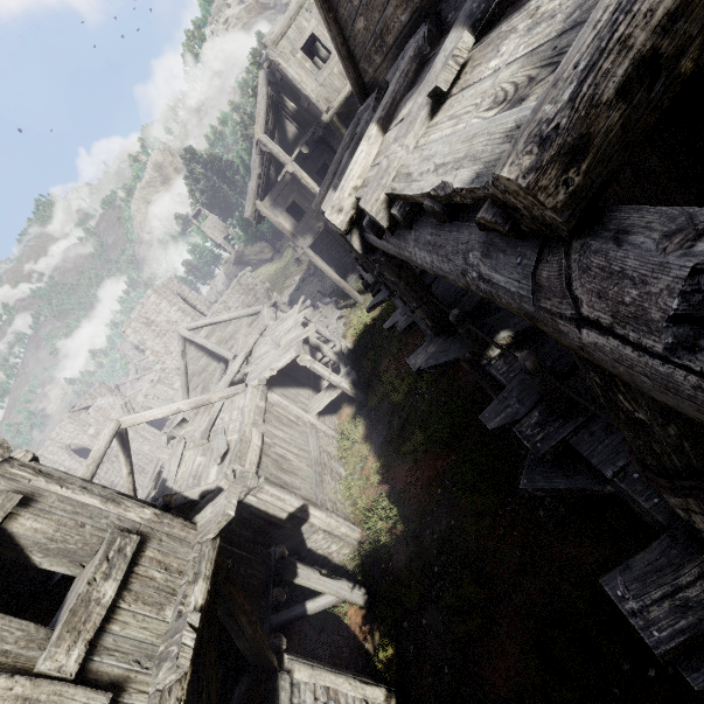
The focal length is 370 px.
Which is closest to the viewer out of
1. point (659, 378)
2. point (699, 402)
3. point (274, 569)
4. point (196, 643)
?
point (699, 402)

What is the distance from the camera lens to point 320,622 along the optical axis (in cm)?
1105

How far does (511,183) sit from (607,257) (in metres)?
0.45

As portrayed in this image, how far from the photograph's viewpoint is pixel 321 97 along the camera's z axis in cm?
1396

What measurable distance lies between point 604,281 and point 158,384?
4944cm

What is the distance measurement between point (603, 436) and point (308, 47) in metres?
20.4

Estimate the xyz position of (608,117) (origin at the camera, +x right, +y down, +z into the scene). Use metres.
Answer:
(0.90, -0.82, 1.33)

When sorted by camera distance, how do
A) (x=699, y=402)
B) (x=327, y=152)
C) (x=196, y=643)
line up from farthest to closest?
(x=327, y=152)
(x=196, y=643)
(x=699, y=402)

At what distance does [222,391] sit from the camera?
14413 millimetres

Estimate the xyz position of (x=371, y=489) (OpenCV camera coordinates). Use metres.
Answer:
(0.63, 4.52, 12.20)

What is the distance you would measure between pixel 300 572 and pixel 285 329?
10.1m

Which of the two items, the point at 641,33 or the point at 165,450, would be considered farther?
the point at 165,450

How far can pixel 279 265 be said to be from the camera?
44301 mm

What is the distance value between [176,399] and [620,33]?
117ft

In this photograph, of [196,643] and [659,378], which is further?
[196,643]

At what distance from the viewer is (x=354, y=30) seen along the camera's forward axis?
6.45 metres

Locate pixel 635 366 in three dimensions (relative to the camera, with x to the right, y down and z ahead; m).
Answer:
(0.93, 0.05, 1.24)

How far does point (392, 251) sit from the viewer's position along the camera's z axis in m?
4.11

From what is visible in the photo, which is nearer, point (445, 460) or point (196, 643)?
point (196, 643)

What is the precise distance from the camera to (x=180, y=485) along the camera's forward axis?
426 inches

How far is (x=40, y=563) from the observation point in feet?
12.4

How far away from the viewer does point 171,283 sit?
3266 cm

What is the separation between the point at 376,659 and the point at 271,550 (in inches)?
135
